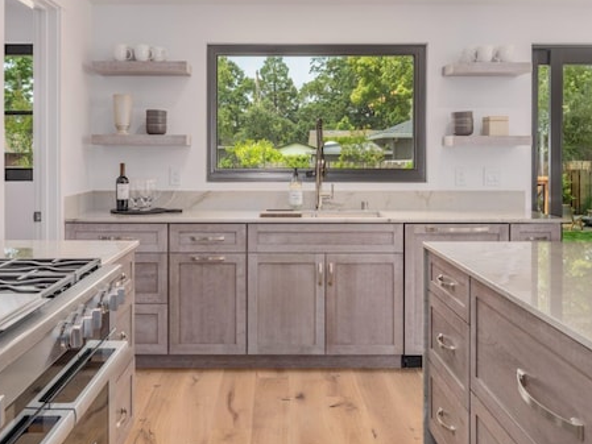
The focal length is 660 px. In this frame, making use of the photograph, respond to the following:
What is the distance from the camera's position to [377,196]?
14.8 ft

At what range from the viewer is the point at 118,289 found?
2039 mm

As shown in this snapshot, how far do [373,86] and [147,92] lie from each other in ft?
5.08

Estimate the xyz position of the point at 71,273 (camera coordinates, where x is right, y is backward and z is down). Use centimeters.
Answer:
(-61, -177, 14)

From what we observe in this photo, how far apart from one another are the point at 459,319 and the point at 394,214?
79.3 inches

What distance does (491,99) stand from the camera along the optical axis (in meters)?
4.52

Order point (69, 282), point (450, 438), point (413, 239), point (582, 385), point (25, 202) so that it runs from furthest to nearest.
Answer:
1. point (25, 202)
2. point (413, 239)
3. point (450, 438)
4. point (69, 282)
5. point (582, 385)

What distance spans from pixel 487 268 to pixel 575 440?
790 mm

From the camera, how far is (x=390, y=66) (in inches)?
179

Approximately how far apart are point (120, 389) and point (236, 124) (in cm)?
244

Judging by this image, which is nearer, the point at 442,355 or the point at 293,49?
the point at 442,355

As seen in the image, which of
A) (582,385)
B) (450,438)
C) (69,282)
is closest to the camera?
(582,385)

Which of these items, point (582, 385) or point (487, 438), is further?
point (487, 438)

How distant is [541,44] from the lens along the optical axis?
451 cm

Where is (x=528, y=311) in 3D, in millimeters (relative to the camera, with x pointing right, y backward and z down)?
(546, -1603, 211)

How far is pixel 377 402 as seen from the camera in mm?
3384

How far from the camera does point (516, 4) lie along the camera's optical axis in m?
4.46

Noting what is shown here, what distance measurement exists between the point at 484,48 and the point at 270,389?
2.52m

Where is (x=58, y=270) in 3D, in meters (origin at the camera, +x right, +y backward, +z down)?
(-0.67, -1.83, 0.14)

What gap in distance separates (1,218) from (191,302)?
136 cm

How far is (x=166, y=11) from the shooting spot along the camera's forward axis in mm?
4370

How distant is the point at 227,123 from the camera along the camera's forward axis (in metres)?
4.51

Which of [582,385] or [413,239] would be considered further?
[413,239]
